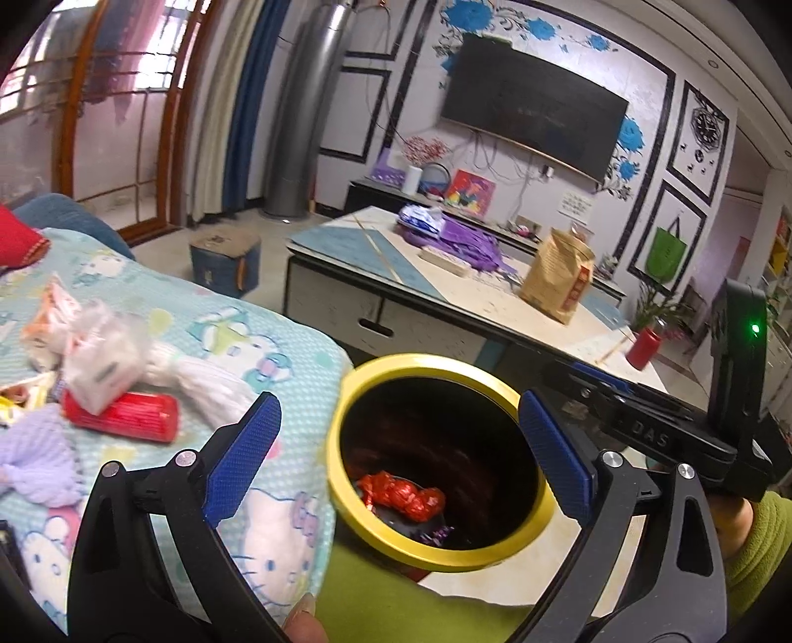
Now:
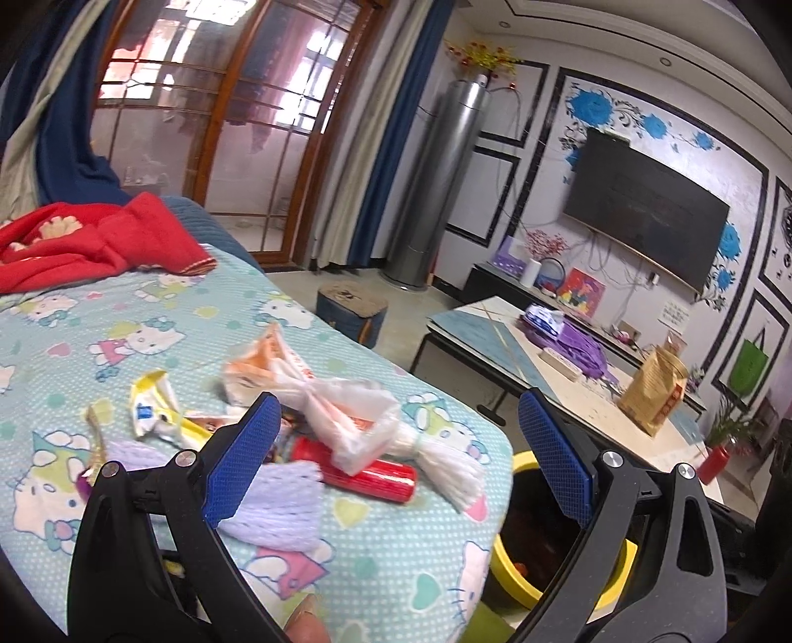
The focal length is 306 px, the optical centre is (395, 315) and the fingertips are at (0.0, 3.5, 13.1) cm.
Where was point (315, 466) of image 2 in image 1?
[56, 408]
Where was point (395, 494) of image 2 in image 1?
[149, 432]
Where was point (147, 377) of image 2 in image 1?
out of view
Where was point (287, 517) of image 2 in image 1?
[53, 470]
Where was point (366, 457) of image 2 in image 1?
[92, 386]
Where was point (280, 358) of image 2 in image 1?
[54, 307]
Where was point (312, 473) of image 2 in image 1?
[51, 416]
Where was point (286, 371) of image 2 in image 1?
[58, 319]
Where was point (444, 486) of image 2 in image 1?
[207, 416]
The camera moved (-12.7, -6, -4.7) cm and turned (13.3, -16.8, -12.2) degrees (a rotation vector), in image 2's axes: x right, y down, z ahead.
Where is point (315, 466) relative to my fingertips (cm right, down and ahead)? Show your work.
Match in image 1: (56, 408)
Lens distortion: too large to triangulate
Estimated depth ≈ 17.8 cm
Right of the camera ≈ -5.3 cm
Down from the camera ≈ 9.9 cm
From the fingertips = (right, down, depth) - fingertips = (-5.3, 9.9, 17.8) - (0.0, 3.5, 13.1) = (-5.3, 6.4, 4.7) cm
Would closing now pinch that exact spot? no
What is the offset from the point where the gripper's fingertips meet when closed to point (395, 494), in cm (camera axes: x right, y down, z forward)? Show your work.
Match in image 1: (149, 432)
Lens distortion: too large to triangulate
Estimated depth ≈ 20.5 cm
Right of the camera ≈ 0.0 cm
Down from the camera ≈ 13.7 cm
From the fingertips = (right, down, depth) - fingertips = (0.0, 13.7, 20.5) - (0.0, 3.5, 13.1) = (0.0, 10.2, 7.4) cm
Would closing now pinch that exact spot? no
